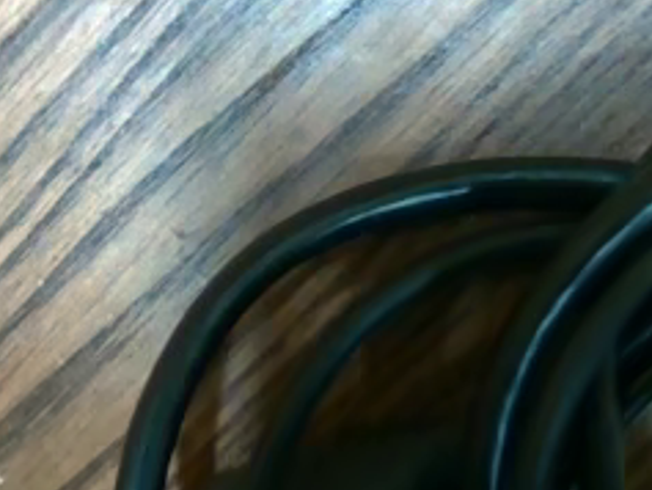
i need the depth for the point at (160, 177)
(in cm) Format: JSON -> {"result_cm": 10.4}
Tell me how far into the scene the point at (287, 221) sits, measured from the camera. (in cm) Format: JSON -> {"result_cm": 10.1}
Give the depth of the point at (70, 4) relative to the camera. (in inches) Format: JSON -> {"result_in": 4.0}
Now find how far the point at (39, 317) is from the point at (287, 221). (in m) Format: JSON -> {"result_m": 0.033}
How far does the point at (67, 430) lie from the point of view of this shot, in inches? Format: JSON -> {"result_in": 4.3}
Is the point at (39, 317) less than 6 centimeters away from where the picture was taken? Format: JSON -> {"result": false}
